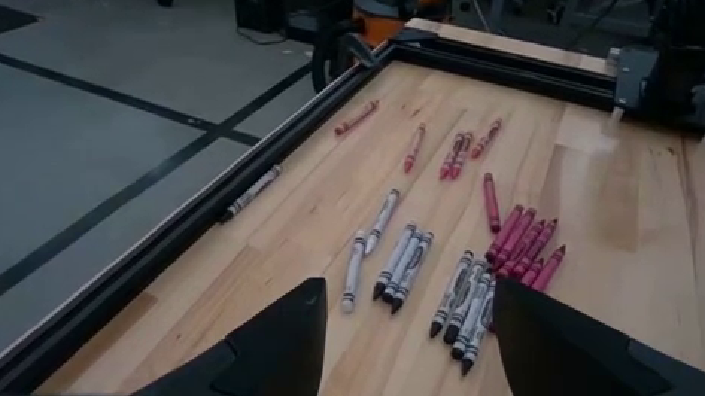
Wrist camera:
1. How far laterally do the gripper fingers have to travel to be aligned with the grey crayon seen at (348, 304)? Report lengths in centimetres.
Probably 3.1 centimetres to the left.
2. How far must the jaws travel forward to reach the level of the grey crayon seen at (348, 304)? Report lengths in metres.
0.213 metres.
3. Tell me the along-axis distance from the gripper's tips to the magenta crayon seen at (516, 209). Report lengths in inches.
12.6 inches forward.
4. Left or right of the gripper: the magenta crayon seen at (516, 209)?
Right.
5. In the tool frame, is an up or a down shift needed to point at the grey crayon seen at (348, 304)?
To aim directly at the grey crayon seen at (348, 304), the end effector must shift, in its own frame, down.
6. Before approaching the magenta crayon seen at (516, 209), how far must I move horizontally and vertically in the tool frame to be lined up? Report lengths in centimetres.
Move 11.7 centimetres to the right and 8.6 centimetres down.
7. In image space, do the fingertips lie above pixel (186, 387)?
Yes.
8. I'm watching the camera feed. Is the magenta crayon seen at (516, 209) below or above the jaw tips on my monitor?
The magenta crayon seen at (516, 209) appears above the jaw tips in the image.
